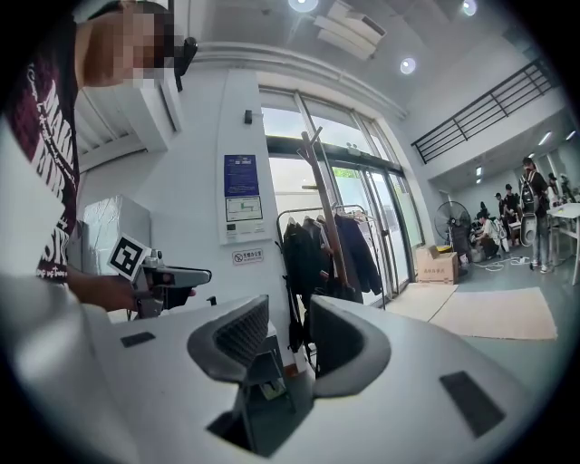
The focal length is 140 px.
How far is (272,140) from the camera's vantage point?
163.7 cm

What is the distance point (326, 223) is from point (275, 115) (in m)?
2.47

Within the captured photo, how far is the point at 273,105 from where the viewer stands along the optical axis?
201.5cm

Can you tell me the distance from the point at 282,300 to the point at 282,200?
109.4 centimetres

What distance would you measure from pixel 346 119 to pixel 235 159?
133.20 inches

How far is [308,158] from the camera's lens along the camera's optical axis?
54.8cm

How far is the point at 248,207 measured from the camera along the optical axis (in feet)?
3.65

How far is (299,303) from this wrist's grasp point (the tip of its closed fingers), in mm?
1115

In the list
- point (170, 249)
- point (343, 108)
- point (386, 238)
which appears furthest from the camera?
point (343, 108)

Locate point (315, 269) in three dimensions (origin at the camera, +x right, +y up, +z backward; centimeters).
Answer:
(17.5, -26.6, -90.3)

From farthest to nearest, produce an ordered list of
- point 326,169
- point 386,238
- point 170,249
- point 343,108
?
point 343,108
point 386,238
point 326,169
point 170,249

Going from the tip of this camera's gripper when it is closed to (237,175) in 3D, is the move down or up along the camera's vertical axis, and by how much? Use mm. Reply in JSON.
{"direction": "up", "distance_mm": 549}

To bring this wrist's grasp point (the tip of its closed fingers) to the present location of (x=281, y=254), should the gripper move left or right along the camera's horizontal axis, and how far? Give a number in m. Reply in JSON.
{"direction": "left", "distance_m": 0.065}

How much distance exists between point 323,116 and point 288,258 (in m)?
3.16

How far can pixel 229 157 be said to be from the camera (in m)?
1.15

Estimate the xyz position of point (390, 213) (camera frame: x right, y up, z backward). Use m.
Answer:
(1.927, 0.331, -2.288)

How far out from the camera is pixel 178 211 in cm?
94.3

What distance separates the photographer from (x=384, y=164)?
2520 millimetres

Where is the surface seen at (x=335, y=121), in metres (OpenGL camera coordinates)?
(1.047, 2.495, -2.570)

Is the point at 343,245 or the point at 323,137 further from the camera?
the point at 323,137

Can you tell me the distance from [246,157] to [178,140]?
0.79m

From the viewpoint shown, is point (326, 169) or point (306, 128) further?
point (306, 128)

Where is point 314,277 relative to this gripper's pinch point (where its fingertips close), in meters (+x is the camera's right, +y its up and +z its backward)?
(0.171, -0.270, -0.794)

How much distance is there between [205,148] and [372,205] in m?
2.48

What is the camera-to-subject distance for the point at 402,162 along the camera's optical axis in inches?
110.48

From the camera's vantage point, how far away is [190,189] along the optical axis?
3.288ft

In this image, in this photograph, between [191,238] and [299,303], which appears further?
[299,303]
